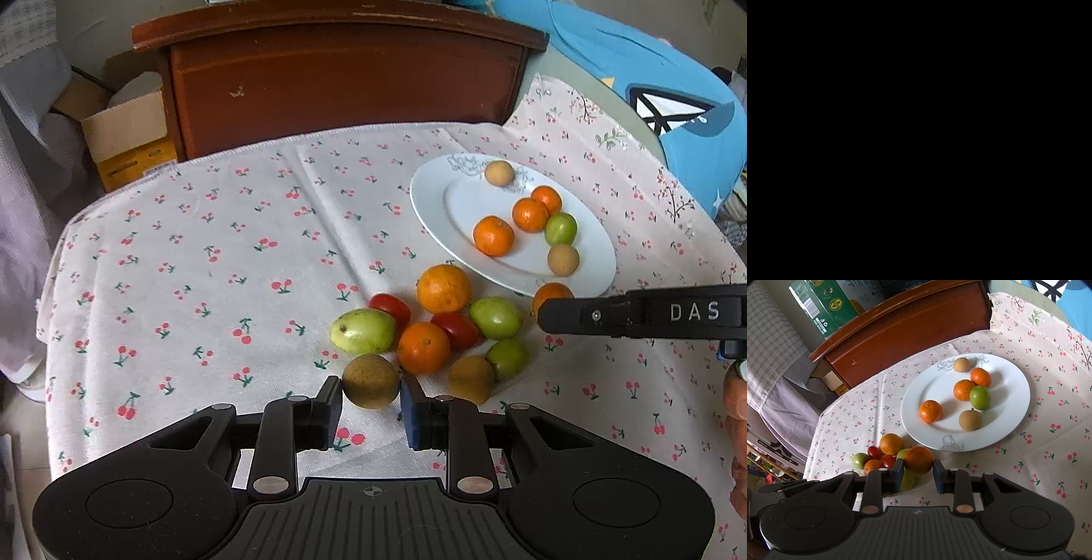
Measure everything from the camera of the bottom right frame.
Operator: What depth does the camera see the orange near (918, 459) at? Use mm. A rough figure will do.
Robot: 138
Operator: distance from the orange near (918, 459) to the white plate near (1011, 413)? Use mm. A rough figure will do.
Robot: 132
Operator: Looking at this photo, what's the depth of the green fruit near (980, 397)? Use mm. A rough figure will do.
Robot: 190
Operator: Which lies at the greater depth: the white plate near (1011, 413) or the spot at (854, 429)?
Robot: spot at (854, 429)
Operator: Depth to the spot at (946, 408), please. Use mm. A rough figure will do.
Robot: 239
